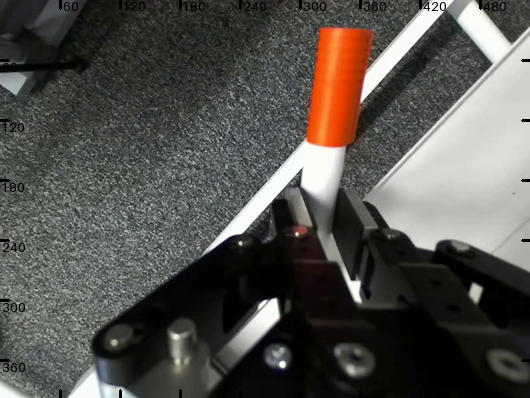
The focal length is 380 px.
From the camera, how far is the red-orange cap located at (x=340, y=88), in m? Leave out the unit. 0.152
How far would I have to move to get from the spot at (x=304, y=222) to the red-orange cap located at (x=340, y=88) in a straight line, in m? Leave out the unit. 0.055
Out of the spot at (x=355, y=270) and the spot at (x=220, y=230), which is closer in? spot at (x=355, y=270)
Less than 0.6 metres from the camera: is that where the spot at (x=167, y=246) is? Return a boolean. False
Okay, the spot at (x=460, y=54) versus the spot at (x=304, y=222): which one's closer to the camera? spot at (x=304, y=222)
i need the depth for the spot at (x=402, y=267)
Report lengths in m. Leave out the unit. 0.111
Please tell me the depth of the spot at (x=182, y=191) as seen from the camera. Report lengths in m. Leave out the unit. 0.865
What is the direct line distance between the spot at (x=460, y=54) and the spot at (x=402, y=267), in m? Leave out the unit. 0.896
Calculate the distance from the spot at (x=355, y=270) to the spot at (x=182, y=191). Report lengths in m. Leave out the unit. 0.750
